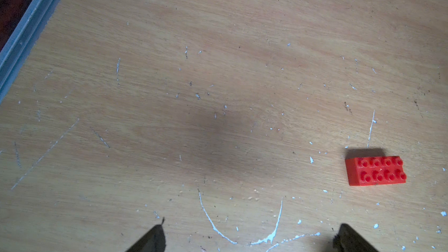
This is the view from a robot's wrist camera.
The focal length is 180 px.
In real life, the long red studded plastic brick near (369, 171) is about 2.7 inches long.
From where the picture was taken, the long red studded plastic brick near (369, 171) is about 8.7 inches away.
